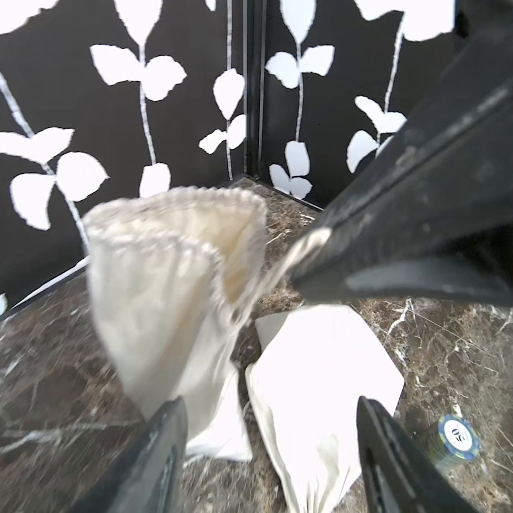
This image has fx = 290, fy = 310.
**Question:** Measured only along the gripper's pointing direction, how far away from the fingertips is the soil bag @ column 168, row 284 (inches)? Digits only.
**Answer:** 3.3

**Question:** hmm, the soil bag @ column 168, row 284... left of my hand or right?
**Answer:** left

